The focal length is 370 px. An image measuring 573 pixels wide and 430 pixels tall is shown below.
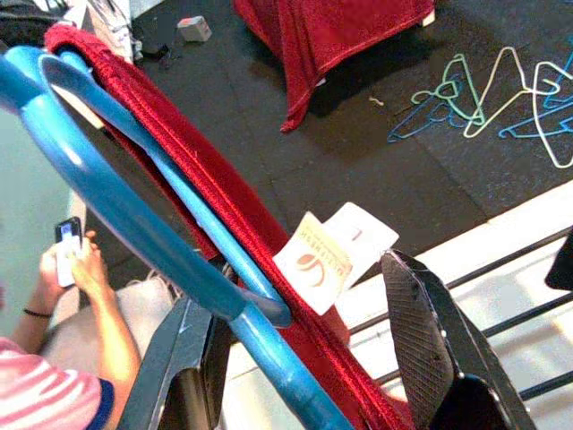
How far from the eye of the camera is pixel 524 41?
1.17m

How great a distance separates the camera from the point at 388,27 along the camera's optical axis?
43.60 inches

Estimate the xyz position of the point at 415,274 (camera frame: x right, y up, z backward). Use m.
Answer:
(0.031, -0.015, -0.090)

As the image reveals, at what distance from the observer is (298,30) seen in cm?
110.6

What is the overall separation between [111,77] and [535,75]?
1.30m

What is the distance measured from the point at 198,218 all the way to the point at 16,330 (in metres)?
0.88

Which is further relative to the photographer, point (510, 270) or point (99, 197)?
point (510, 270)

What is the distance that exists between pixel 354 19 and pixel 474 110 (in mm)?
446

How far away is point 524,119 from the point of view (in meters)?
1.01

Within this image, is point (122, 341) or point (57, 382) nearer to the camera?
point (57, 382)

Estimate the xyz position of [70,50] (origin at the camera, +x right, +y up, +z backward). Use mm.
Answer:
(-54, 40, -89)

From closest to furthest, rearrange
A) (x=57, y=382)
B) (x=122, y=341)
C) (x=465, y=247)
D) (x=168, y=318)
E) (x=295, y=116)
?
(x=168, y=318) < (x=57, y=382) < (x=122, y=341) < (x=465, y=247) < (x=295, y=116)

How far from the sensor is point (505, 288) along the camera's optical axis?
0.82 metres

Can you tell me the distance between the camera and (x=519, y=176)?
36.88 inches

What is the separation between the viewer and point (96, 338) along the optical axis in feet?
2.36

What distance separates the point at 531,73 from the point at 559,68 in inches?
2.67

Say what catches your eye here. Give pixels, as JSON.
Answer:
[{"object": "blue plastic hanger", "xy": [135, 225]}]

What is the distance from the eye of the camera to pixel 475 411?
0.07 meters
